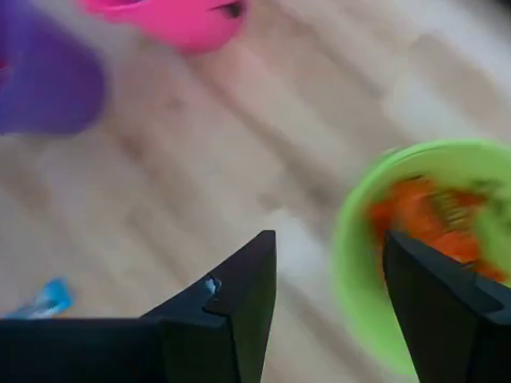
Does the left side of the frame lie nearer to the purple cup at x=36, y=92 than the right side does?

Yes

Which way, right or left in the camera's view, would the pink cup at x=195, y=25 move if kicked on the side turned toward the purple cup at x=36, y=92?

Right

